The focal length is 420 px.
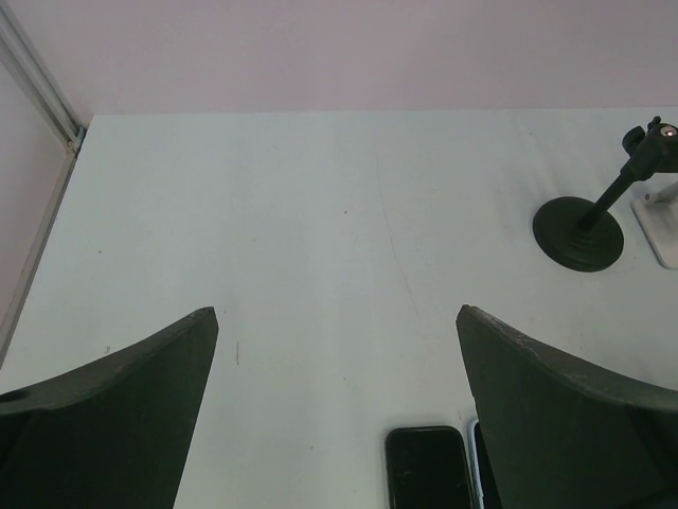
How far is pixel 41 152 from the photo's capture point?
22.74 inches

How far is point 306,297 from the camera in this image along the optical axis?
1.591 ft

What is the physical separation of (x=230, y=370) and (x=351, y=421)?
0.137m

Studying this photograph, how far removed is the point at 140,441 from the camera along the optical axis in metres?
0.092

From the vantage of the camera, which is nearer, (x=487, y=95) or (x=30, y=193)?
(x=30, y=193)

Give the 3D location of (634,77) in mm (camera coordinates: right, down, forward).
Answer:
(452, -279, 636)

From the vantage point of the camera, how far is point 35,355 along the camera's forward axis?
0.436 metres

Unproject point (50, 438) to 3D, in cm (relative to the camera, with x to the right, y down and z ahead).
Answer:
(-4.6, 2.8, 6.4)

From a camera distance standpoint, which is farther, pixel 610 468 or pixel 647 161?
pixel 647 161

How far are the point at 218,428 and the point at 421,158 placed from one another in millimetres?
443

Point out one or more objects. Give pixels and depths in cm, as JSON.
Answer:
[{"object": "round-base stand", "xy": [580, 232], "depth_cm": 52.6}]

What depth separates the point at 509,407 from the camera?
10.4 centimetres

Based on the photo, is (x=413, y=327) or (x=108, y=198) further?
(x=108, y=198)

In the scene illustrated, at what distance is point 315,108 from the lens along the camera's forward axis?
643 millimetres

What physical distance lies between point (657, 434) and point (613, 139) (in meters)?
0.737

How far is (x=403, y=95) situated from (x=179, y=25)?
0.324 m

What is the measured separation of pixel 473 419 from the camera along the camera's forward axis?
420mm

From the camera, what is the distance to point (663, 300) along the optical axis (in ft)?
1.646
